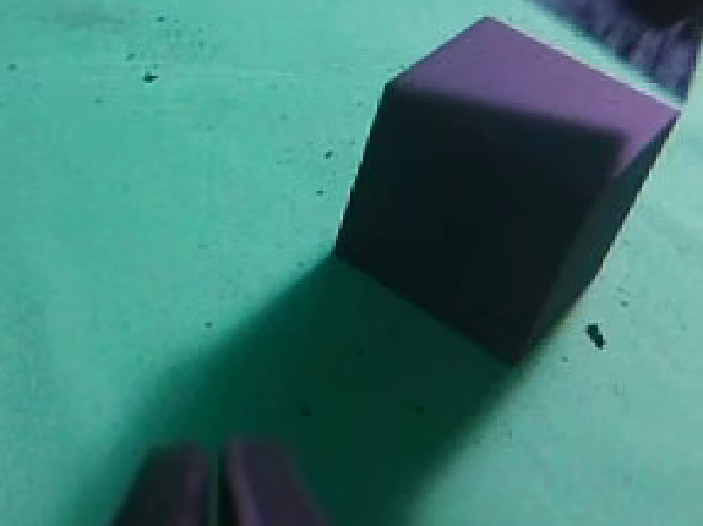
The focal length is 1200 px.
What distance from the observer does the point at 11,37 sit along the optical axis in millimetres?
346

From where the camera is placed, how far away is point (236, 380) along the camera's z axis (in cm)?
25.7

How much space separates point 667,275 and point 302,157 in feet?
0.323

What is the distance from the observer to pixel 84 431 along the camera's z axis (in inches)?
9.32

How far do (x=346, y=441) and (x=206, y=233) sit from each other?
71 millimetres

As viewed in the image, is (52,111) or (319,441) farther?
(52,111)

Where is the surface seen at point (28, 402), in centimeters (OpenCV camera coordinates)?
(-6.6, 2.9, 24.0)

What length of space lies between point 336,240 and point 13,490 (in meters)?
0.104

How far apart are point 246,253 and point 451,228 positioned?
0.054 m

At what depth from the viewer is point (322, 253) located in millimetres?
297

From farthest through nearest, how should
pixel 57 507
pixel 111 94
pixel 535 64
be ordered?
pixel 111 94 → pixel 535 64 → pixel 57 507

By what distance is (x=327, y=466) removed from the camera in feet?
0.799

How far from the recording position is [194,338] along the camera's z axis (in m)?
0.264

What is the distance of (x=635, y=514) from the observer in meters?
0.255

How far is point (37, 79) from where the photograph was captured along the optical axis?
1.089ft

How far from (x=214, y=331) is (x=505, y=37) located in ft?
0.310

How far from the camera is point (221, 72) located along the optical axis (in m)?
0.356

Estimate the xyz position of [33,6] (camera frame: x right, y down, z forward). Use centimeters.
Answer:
(-9.8, -8.0, 36.3)

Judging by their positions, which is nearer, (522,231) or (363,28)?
(522,231)

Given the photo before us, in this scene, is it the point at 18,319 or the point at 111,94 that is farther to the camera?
the point at 111,94

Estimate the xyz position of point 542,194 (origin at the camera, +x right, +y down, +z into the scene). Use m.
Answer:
(0.039, -0.014, 0.253)

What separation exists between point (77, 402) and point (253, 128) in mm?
118

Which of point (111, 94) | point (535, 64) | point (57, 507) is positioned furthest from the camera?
point (111, 94)
